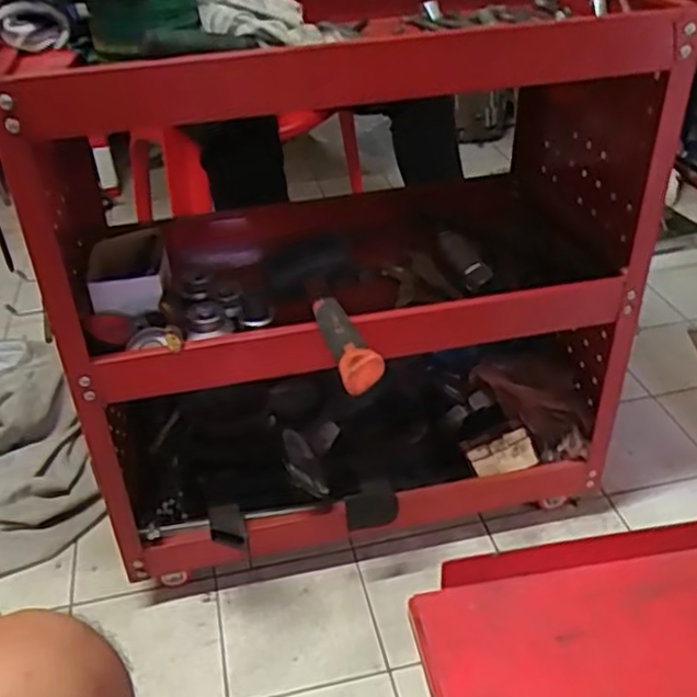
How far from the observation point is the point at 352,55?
63.4cm

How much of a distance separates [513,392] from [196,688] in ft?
1.857

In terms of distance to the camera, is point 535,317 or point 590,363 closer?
point 535,317

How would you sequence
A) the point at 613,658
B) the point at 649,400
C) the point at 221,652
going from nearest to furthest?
the point at 613,658, the point at 221,652, the point at 649,400

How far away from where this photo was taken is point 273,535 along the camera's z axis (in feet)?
3.204

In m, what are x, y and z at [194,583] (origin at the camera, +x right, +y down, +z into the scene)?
(-0.211, 0.323, 1.022)

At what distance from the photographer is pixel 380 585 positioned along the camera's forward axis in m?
1.014

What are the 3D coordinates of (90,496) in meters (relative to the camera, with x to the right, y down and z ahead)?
(-0.385, 0.222, 1.111)

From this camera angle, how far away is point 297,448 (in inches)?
42.20

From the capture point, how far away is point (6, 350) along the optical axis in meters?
1.357

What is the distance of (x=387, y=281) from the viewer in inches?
38.59

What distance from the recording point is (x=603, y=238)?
0.970 metres

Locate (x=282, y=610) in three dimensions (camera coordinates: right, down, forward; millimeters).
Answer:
(-88, 350, 993)

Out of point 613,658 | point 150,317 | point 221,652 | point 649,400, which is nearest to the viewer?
point 613,658

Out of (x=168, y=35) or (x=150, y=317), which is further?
(x=150, y=317)

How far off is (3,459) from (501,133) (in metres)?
1.835

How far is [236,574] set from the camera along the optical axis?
3.423ft

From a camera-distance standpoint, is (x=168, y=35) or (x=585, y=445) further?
(x=585, y=445)

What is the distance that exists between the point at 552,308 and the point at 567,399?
0.209m

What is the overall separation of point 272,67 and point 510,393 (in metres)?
0.612

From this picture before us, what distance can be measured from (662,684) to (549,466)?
1.610 feet

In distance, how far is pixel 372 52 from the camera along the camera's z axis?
64.1 centimetres

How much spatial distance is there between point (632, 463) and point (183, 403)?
0.707 meters
